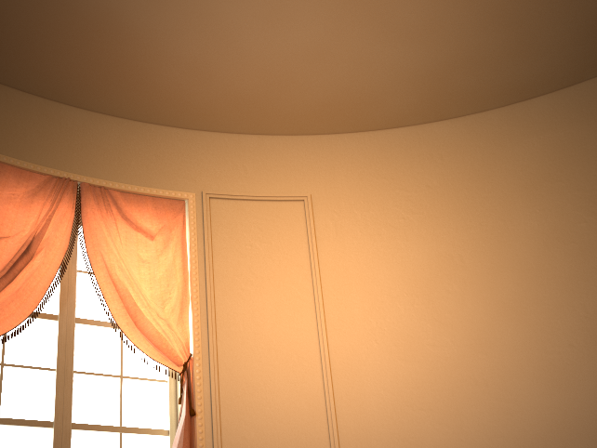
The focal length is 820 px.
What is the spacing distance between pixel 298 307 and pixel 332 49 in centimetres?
154

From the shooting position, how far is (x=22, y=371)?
4.38m

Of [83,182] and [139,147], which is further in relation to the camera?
[139,147]

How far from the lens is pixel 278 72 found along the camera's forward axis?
505 cm

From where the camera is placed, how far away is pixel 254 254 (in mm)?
5087

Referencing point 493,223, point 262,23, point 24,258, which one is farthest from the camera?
point 493,223

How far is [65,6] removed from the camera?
14.7 feet

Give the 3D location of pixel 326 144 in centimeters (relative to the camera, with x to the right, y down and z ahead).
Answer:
(19, -53, 559)

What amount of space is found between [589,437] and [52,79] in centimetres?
367

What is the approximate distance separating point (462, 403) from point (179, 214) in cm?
205

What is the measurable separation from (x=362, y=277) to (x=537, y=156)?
4.52 feet

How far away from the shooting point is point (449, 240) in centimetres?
516

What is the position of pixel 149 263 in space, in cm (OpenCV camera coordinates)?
(-88, 23, 485)

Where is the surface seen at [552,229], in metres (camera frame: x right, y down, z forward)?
(1.55, 0.03, 5.02)

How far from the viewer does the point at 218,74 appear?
5028mm

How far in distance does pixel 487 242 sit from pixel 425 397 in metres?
1.08

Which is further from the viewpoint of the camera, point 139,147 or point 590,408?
point 139,147

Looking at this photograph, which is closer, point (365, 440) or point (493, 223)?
point (365, 440)

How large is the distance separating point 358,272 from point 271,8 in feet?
5.38

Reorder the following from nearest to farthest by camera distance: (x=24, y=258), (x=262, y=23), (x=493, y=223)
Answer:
(x=24, y=258), (x=262, y=23), (x=493, y=223)

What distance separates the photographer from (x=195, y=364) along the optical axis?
4615 millimetres

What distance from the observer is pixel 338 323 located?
492 centimetres

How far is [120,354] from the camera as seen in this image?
4.71 meters
